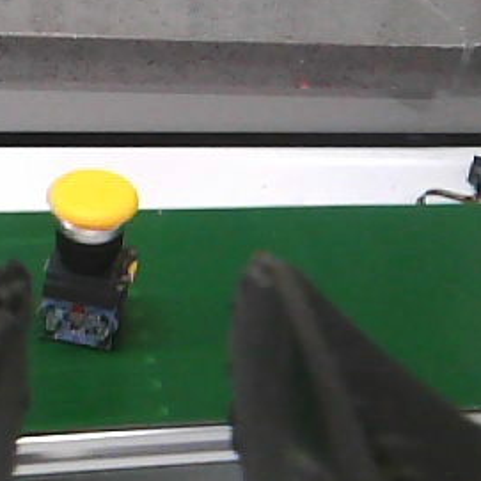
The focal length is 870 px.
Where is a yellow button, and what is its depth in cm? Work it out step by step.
Pixel: (94, 199)
Edge pixels: (48, 200), (137, 200)
Span in pixels = 137 − 48 = 89 px
True span ≈ 3.8 cm
Distance = focal length × true span / span in pixels = 870 × 3.8 / 89 = 37.1 cm
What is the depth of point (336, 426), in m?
0.082
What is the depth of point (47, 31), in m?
0.609
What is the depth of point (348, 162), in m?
0.680
